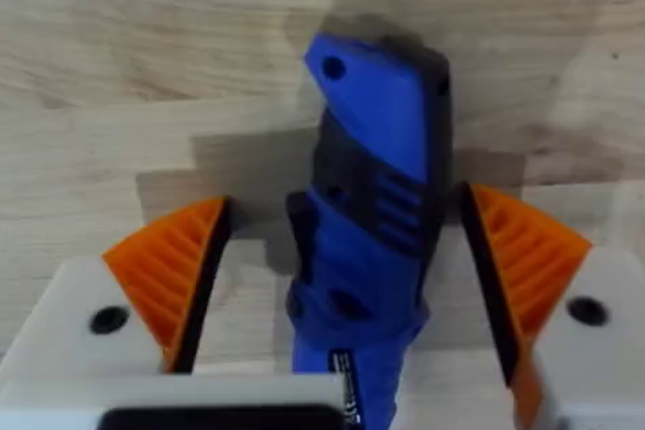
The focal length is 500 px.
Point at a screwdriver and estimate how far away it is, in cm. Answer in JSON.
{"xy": [367, 203], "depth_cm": 16.4}
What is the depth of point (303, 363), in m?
0.213
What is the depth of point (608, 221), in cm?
21.4
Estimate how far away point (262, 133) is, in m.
0.190
